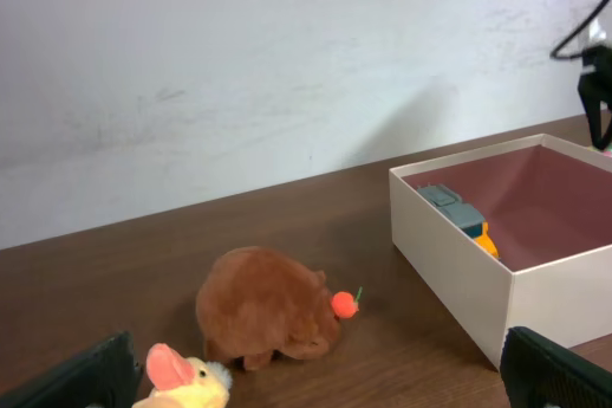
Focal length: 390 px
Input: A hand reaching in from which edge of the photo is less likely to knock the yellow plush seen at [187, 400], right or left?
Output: Right
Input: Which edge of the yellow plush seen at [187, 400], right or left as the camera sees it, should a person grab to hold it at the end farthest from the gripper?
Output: Left
